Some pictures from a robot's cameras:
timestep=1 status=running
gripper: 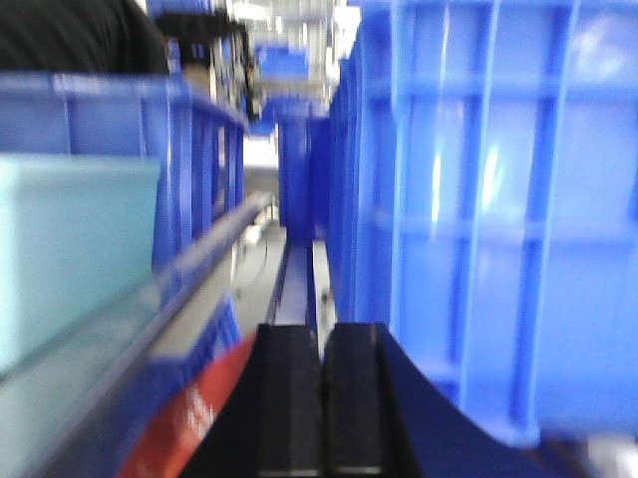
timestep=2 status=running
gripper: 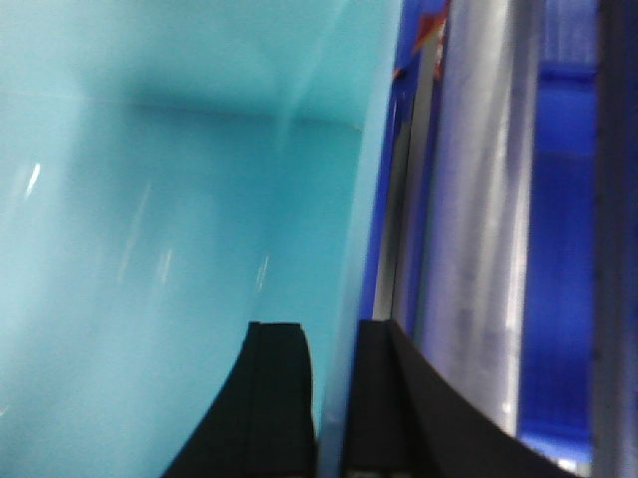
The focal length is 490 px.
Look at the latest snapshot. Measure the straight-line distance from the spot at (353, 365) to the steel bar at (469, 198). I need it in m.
0.135
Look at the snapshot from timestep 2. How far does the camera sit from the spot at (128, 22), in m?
0.231
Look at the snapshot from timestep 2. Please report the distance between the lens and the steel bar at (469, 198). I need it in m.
0.215
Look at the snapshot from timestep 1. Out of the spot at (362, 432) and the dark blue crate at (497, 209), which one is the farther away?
dark blue crate at (497, 209)
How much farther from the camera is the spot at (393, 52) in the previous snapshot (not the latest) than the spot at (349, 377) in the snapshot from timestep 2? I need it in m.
0.079
